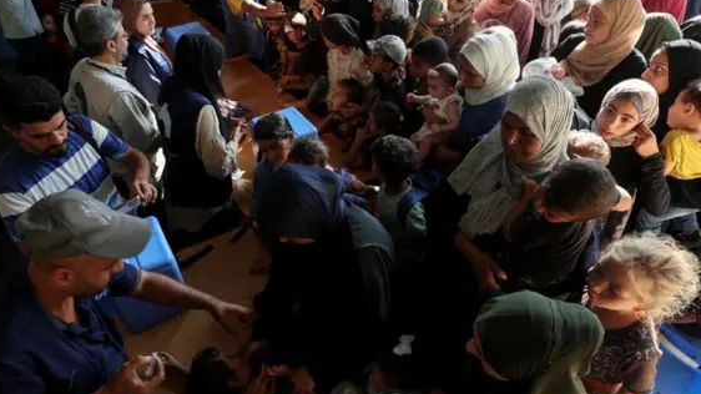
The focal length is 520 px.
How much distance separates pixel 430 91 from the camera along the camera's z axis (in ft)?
9.47

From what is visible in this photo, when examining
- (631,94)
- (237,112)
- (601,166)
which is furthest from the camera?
(237,112)

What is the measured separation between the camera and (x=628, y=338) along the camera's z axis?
169cm

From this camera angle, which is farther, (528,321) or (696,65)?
(696,65)

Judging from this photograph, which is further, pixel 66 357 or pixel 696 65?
pixel 696 65

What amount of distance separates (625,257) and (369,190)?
1459mm

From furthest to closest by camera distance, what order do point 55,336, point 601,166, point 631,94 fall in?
point 631,94
point 601,166
point 55,336

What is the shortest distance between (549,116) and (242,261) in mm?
1659

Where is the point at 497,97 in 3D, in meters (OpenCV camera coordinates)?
(0.71, -0.48, 2.54)

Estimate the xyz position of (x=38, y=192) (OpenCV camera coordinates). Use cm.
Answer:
(-117, -2, 194)

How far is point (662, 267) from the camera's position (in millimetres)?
1591

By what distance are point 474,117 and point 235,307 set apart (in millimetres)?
1444

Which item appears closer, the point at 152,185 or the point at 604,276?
the point at 604,276

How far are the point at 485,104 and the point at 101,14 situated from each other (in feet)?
6.35

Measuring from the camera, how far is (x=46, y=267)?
1325mm

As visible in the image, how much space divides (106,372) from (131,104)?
141cm

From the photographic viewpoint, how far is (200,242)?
9.30ft

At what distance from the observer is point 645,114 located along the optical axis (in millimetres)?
2264

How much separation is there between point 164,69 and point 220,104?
25.2 inches

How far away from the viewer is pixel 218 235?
287 cm

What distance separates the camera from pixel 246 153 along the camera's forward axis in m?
3.59

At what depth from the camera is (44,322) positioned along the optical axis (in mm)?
1353

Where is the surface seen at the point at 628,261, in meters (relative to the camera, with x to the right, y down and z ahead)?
(0.85, 0.20, 1.62)
